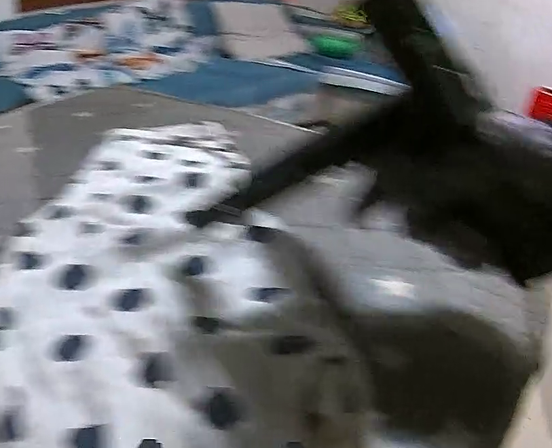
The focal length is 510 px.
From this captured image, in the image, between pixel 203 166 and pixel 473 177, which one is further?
pixel 203 166

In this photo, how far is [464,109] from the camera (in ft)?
0.661

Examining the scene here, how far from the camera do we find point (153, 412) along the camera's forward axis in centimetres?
20.5

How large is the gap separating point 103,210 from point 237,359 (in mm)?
183

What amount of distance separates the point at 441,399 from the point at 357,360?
0.161 feet

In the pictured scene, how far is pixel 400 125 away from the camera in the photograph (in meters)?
0.218

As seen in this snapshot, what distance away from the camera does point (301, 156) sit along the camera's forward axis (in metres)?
0.233

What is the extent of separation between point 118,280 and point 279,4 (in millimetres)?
3293

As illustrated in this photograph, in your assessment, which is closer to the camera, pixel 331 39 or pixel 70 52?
pixel 70 52

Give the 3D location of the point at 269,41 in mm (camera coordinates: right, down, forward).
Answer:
(-15, -1120, 2945)

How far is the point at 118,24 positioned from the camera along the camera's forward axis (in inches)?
89.89

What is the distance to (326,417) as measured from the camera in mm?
217

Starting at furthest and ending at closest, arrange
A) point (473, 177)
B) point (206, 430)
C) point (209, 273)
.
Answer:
1. point (209, 273)
2. point (473, 177)
3. point (206, 430)

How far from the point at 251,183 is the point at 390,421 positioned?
134mm

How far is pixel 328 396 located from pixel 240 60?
2.765 meters

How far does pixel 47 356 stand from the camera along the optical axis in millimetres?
222

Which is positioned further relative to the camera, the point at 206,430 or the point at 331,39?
the point at 331,39

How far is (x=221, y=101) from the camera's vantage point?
6.973 feet

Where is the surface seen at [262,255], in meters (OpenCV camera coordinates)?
(-0.009, 0.021, 0.340)

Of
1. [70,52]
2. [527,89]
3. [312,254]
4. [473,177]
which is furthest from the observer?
[527,89]

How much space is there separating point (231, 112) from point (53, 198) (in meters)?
0.295

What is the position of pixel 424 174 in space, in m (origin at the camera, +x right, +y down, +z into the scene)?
(0.069, -0.025, 0.230)

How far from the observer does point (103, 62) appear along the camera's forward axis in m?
2.176
